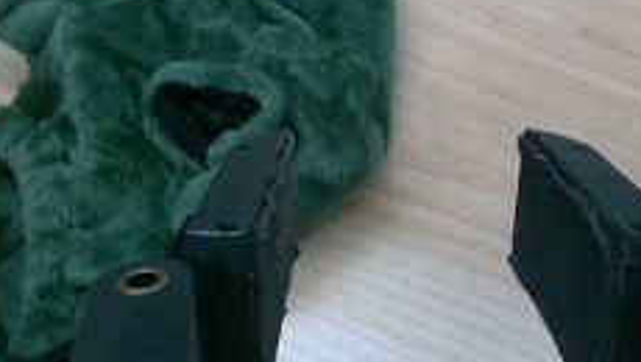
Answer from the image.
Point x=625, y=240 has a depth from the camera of 0.068 m.
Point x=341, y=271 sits 0.199 m from the camera.
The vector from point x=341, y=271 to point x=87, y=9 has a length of 0.142 m.
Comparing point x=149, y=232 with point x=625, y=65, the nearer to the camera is point x=149, y=232.
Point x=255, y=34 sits 0.231 m from the camera.
